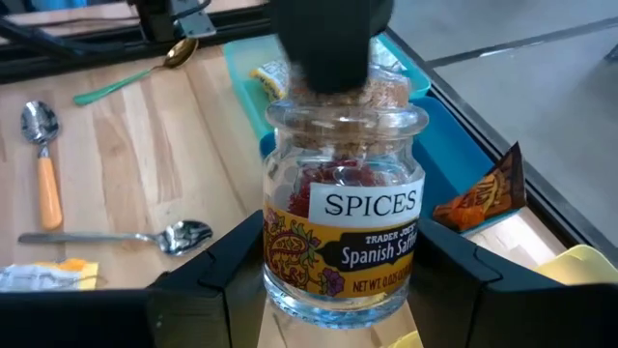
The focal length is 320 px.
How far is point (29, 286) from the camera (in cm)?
27.2
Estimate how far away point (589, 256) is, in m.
0.321
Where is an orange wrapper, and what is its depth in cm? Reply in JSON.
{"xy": [496, 196], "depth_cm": 30.8}
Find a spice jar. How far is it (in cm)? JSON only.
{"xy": [344, 174], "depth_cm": 7.1}
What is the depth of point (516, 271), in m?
0.065
